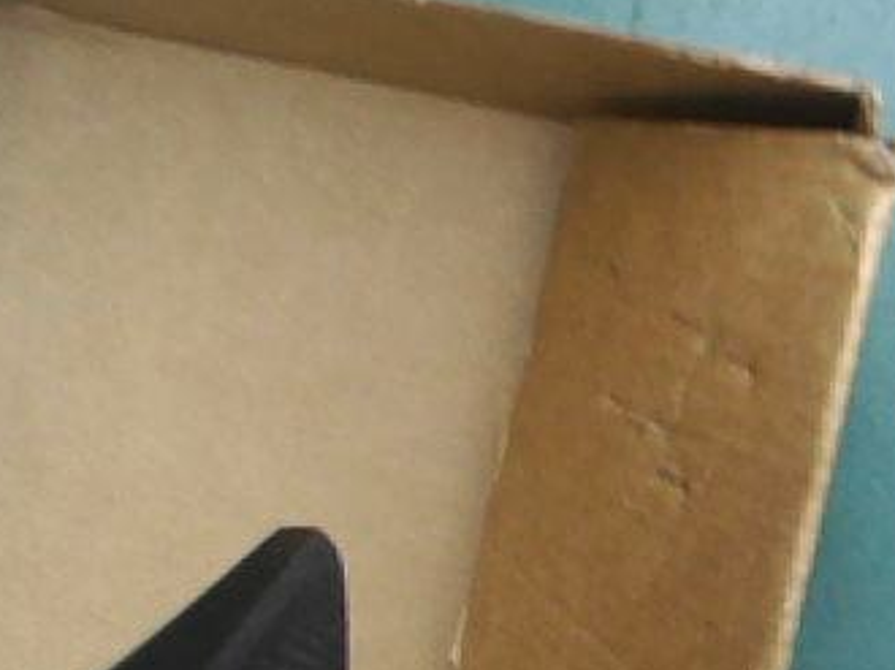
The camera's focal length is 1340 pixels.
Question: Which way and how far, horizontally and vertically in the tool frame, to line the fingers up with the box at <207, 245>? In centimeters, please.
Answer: 9.6 cm to the left / 2.6 cm down

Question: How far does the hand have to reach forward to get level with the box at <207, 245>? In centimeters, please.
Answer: 18.0 cm

